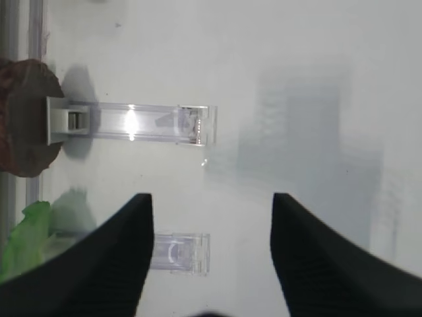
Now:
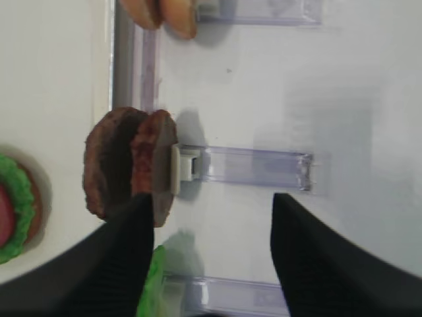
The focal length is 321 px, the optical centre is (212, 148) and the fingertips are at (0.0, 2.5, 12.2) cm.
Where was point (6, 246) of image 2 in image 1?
out of view
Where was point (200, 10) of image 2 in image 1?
out of view
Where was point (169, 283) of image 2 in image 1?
[59, 240]
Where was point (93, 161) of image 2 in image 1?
out of view
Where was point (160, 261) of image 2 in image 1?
[40, 215]
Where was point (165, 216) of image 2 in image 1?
[40, 168]
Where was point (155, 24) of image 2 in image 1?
out of view
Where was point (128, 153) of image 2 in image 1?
out of view
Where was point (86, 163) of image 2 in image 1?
out of view
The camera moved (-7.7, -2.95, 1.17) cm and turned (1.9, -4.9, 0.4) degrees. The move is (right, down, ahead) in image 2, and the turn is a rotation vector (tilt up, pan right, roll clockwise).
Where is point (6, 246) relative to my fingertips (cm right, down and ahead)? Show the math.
Same point in image 1: out of view, so can't triangulate
Depth by eye: about 29.9 cm
Right of the camera: about -19.0 cm
Down from the camera: about 9.0 cm
Offset = (right, down, depth) - fingertips = (-19.0, 9.0, 29.9) - (0.0, 2.5, 12.2) = (-19.0, 6.5, 17.7) cm
Is that point where the fingertips would close? no
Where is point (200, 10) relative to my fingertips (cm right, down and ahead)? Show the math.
Same point in image 1: out of view, so can't triangulate
Depth by eye: about 28.3 cm
Right of the camera = (x - centre x) * depth / focal length = (200 - 212) * 28.3 / 321 = -1.1 cm
Down from the camera = (y - centre y) * depth / focal length = (10 - 148) * 28.3 / 321 = -12.2 cm
Offset = (right, down, depth) - fingertips = (-1.1, -12.2, 28.3) - (0.0, 2.5, 12.2) = (-1.1, -14.7, 16.1) cm
Is that point where the fingertips would close? no
